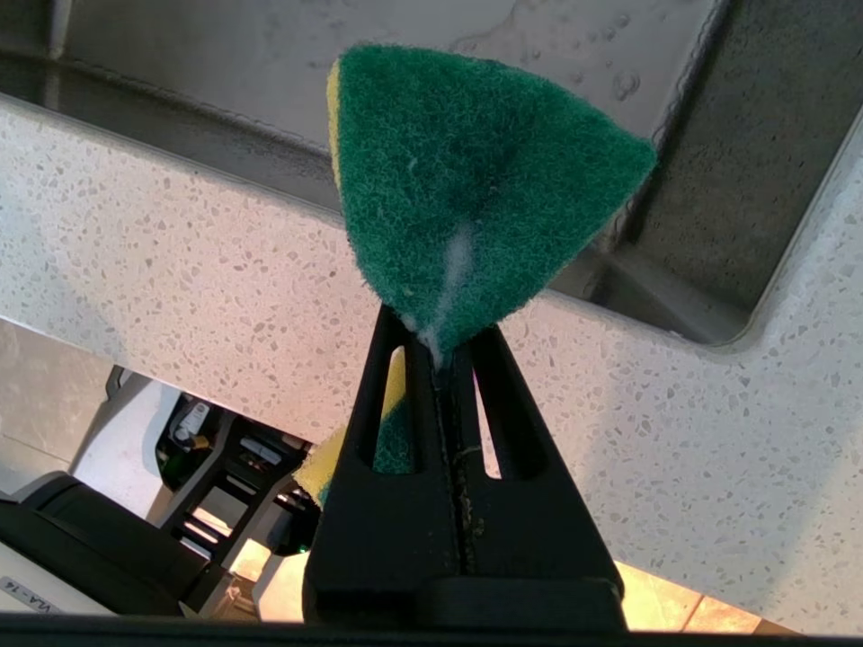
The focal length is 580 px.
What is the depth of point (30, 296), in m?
0.279
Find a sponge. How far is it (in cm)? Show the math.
Position in the image: (470, 193)
Endpoints: (368, 44), (557, 272)
Size in the image = sqrt((557 - 368)^2 + (272 - 44)^2) = 296 px
Real size: about 5.0 cm
Distance = focal length * real size / size in the image = 580 * 5.0 / 296 = 9.8 cm
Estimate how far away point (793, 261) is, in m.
0.223
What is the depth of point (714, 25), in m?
0.374
